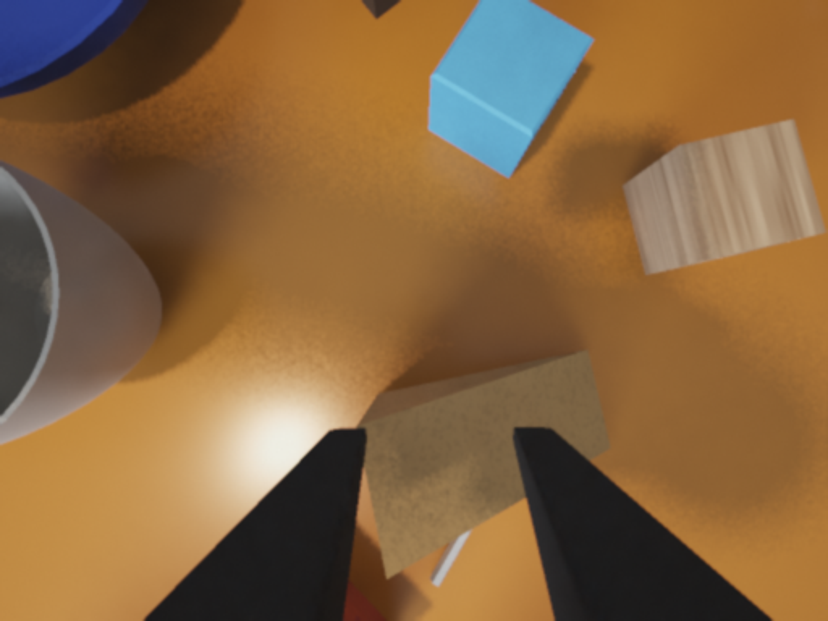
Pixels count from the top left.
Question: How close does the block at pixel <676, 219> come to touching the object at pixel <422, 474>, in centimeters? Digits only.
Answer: 3.9

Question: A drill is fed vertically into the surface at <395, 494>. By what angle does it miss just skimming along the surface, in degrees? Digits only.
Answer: 56

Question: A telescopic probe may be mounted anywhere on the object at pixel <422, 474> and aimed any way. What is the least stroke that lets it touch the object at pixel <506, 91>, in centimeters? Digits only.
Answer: 7.5

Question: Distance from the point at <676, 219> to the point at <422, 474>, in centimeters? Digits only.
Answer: 12.0

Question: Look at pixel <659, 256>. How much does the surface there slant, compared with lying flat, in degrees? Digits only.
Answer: 90

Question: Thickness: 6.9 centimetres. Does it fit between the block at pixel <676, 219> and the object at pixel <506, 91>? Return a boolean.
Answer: false

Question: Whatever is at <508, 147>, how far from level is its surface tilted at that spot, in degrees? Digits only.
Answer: 90

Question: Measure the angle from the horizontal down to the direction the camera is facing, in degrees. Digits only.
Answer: 87

